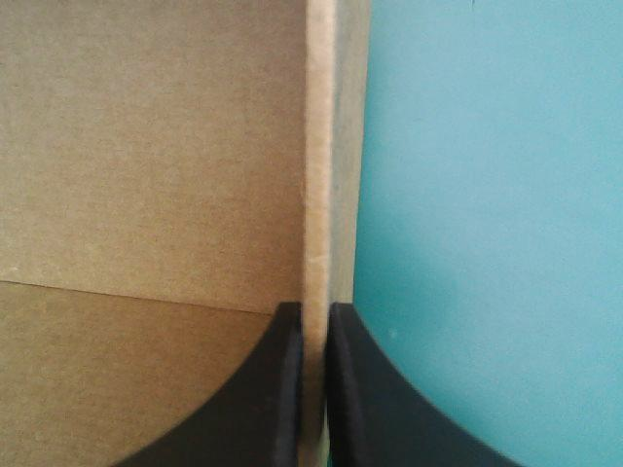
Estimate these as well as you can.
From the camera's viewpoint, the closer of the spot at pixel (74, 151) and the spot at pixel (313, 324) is the spot at pixel (313, 324).
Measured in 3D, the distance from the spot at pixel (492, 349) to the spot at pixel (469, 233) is 0.056 metres.
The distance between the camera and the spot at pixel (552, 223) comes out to 0.229 metres.
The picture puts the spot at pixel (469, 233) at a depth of 0.235 metres.
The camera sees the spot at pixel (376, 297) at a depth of 0.239 metres.
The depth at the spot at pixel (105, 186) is 0.217 metres.
